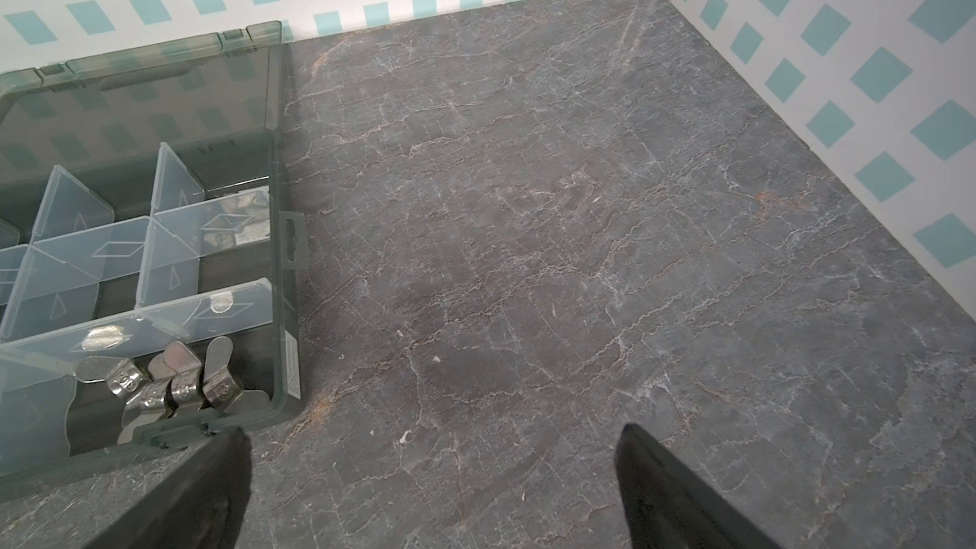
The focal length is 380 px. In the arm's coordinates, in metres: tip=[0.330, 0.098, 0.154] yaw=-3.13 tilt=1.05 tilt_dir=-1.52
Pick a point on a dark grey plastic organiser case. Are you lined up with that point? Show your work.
Dark grey plastic organiser case: pixel (103, 229)
Going straight down, the gripper lands at: (446, 480)
Gap right in the image ≈ -0.214 m
Gap up in the image ≈ 0.125 m
Image right, in the arm's axes = (cos(yaw), sin(yaw)) = (cos(-3.13), sin(-3.13)) = (-1.000, -0.012)
Image up, in the arm's axes = (-sin(yaw), cos(yaw)) = (0.012, -1.000)
Move = gap right * image right + gap up * image up = -0.214 * (-1.000, -0.012) + 0.125 * (0.012, -1.000) = (0.215, -0.122) m
Target = tip + move = (0.330, 0.098) + (0.215, -0.122) = (0.545, -0.024) m
Distance to move = sqrt(0.215^2 + (-0.122)^2) = 0.247 m
Lined up (within 0.02 m)? 0.247 >= 0.02, so no
